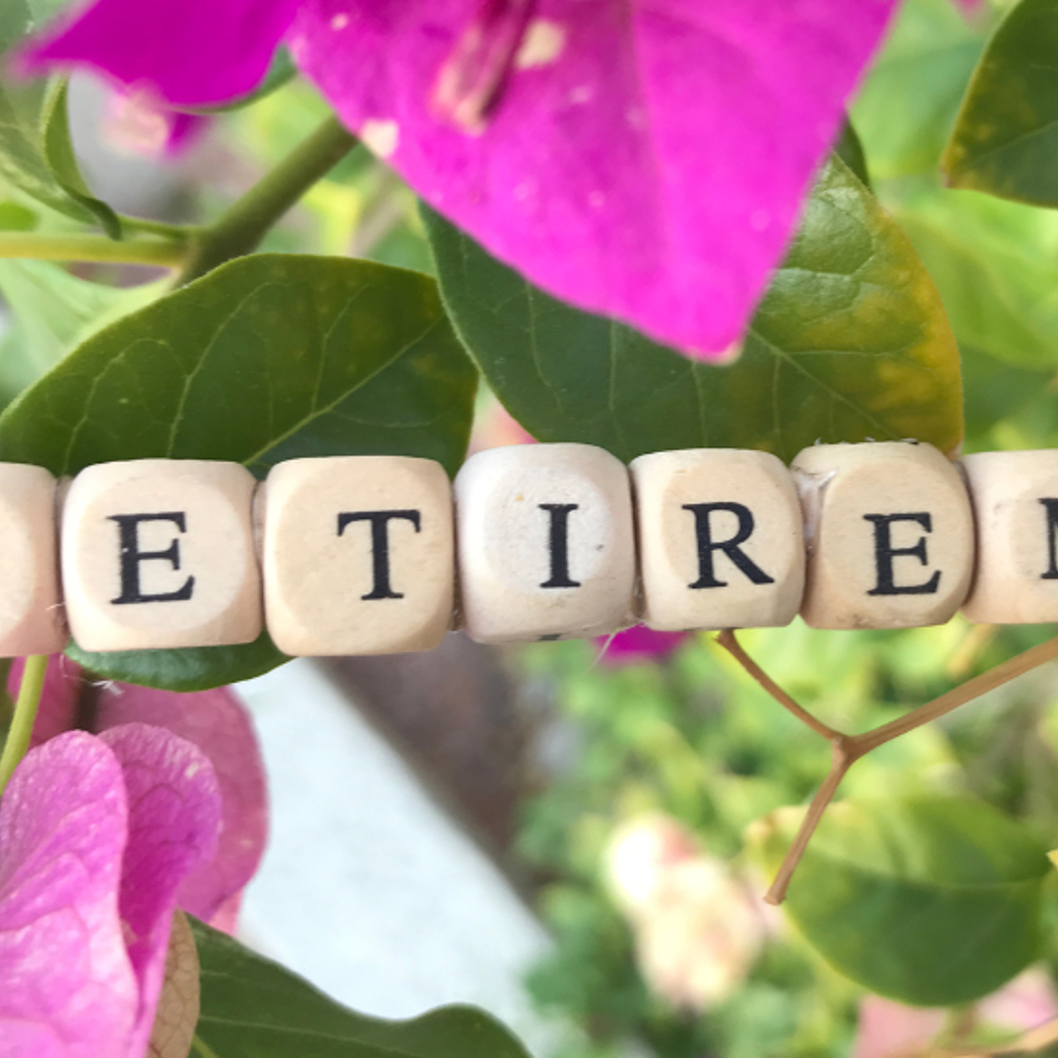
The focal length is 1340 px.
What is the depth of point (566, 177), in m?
0.053
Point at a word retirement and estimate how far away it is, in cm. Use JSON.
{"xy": [693, 547], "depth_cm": 6.9}
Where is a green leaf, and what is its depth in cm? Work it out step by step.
Location: (785, 372)
Endpoints: (474, 352), (955, 341)
Size in the image = sqrt((955 - 474)^2 + (352 - 341)^2) = 481 px
Physical size ≈ 2.7 cm
Depth = focal length * physical size / size in the image = 1340 * 2.7 / 481 = 7.5 cm
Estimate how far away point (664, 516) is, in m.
0.069
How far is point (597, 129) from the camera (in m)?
0.054
